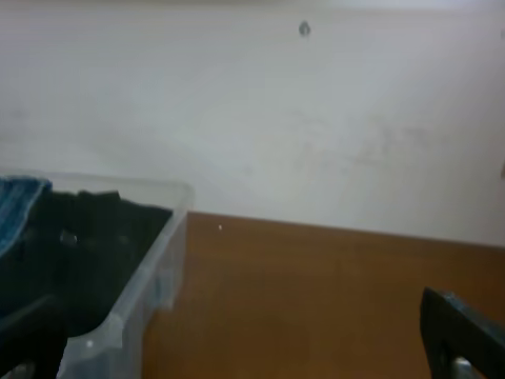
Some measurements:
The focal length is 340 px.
The fingertips would draw level with the container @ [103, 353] after a forward move of 9.2 cm.
In the camera picture, the jaws need to travel toward the container by going down.
Depth-wise, along the approach, the black garment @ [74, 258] lies in front of the fingers by 15.8 cm.
The sideways correction needed to align the end effector with the container is 8.6 cm to the left.
Relative to my fingers, the black garment is on my left.
